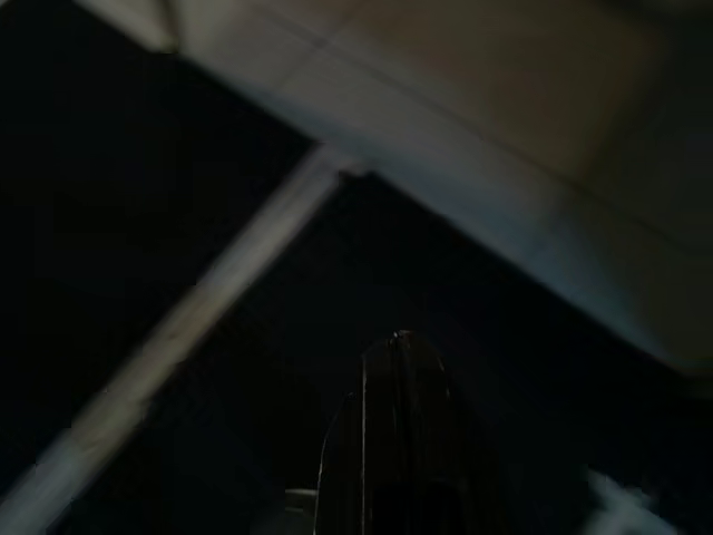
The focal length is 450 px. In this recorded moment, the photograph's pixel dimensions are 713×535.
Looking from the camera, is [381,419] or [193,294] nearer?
[381,419]

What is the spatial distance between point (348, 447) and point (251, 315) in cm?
39.1

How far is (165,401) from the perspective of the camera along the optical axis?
43.0cm

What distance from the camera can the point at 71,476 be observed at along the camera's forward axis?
1.379 feet

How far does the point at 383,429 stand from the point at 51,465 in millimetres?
487

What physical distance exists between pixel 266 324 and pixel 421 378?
14.78 inches

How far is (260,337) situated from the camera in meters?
0.440

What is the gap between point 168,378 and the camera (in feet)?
1.437

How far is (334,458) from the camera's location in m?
0.074

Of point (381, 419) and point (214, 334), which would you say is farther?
point (214, 334)

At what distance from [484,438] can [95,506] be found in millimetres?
458

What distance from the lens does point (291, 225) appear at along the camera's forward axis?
1.584ft

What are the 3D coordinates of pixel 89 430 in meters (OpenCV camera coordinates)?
(-0.256, 0.162, 0.432)

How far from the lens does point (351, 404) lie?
0.273 ft

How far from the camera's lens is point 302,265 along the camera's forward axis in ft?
1.517

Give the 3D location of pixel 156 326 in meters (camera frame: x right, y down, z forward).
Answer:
(-0.204, 0.065, 0.461)

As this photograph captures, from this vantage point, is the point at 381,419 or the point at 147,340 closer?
the point at 381,419

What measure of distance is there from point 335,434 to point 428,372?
0.81 inches

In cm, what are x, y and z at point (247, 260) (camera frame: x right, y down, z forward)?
(-11.4, -0.2, 47.4)

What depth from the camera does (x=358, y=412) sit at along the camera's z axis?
79 millimetres

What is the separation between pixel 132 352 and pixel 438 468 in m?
0.459
